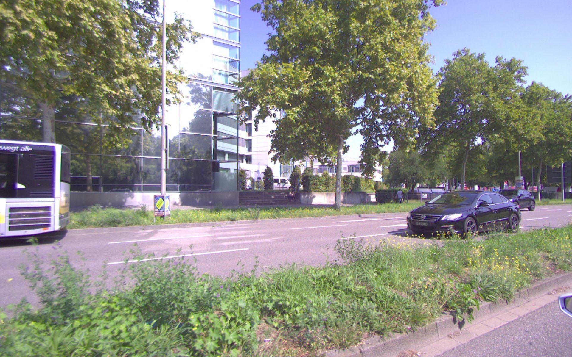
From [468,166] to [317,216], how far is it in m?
20.2

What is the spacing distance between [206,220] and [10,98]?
21.2 meters

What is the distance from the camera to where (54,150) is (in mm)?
8025

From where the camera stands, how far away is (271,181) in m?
28.8

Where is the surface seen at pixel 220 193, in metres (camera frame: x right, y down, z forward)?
(-5.56, 1.04, 24.17)

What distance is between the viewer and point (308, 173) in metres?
29.0

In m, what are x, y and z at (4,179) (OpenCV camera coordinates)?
(-7.26, -0.03, 7.52)

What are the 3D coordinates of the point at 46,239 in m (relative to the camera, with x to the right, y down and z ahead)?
(-6.64, 1.55, 8.05)

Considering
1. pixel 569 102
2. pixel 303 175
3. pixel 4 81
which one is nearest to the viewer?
pixel 4 81

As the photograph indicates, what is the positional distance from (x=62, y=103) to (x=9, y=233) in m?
6.25

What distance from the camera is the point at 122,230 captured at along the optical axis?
1054 cm

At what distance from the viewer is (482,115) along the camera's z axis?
2559 centimetres

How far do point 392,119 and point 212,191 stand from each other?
14801 mm

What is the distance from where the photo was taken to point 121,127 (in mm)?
13824

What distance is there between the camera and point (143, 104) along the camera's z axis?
14433 millimetres

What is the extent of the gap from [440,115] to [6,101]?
1360 inches

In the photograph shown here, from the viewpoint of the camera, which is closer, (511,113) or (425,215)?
(425,215)

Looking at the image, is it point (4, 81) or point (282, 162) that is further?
point (282, 162)

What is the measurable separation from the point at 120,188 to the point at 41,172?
44.8ft

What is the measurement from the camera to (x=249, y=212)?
14.0 metres

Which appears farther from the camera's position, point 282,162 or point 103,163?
point 282,162

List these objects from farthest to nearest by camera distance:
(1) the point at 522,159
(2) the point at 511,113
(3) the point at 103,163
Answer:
(1) the point at 522,159 → (2) the point at 511,113 → (3) the point at 103,163

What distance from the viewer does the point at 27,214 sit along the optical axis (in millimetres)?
7789
